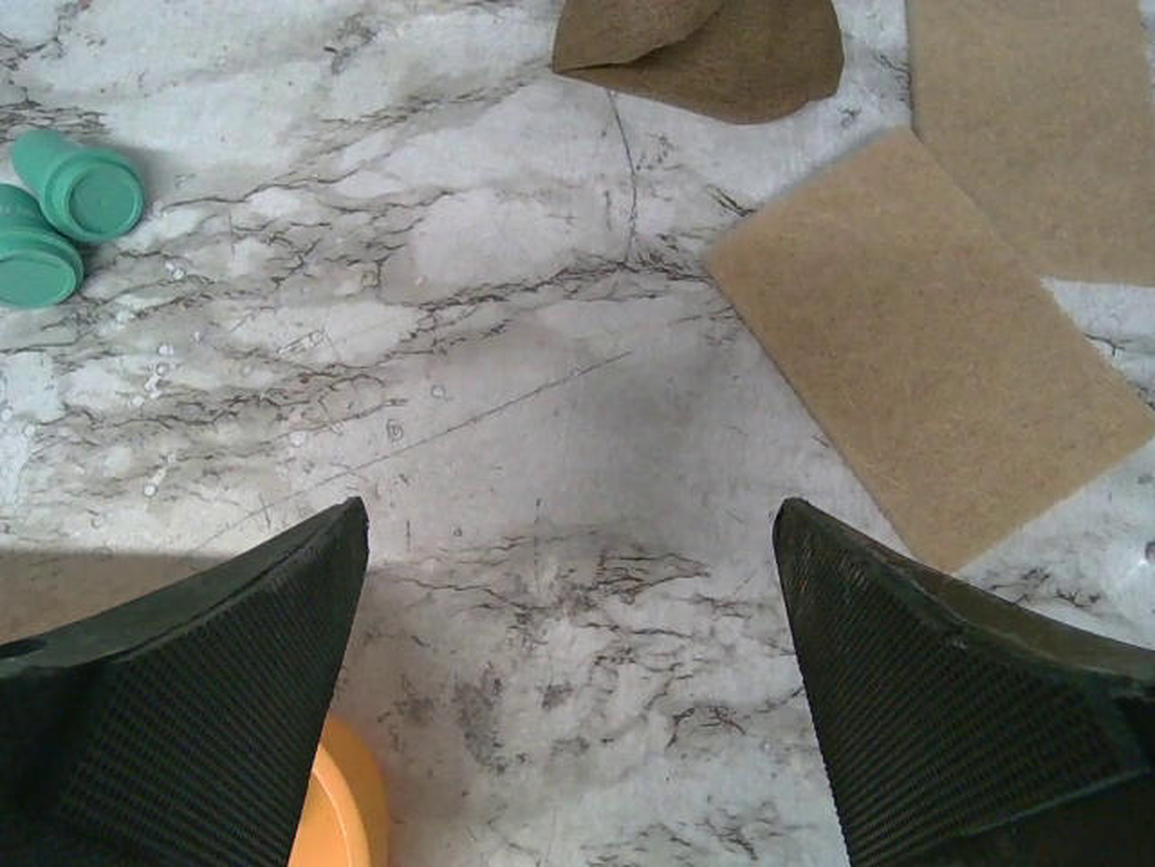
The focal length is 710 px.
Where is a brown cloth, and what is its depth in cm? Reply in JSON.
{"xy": [740, 62], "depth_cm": 27.7}
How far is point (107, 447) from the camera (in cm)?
26.4
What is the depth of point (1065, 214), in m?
0.280
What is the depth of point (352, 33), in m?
0.312
